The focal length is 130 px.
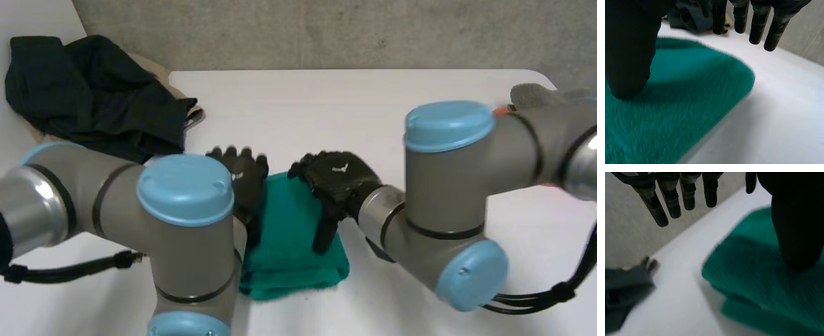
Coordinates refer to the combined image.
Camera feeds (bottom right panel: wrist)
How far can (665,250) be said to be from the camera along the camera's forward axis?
56.3cm

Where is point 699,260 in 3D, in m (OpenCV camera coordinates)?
(-0.036, 0.013, 0.315)

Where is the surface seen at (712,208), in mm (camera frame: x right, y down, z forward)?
(-11, -240, 686)

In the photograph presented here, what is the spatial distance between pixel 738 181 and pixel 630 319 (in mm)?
728

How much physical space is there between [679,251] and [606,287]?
0.707 feet

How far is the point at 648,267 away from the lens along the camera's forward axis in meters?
0.41

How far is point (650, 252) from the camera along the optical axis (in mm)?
644

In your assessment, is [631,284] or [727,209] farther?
[727,209]

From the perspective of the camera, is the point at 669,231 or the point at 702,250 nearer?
the point at 702,250

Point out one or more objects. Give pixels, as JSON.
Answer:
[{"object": "green towel", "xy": [769, 285]}]

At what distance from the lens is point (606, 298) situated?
0.28 meters

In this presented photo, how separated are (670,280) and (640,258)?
0.41 metres

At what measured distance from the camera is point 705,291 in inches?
8.66

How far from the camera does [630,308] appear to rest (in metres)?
0.30

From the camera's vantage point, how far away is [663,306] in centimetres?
25.1

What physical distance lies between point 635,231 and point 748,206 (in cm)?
49.4

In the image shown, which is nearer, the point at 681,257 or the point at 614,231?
the point at 681,257

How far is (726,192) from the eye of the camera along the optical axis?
68.7 cm
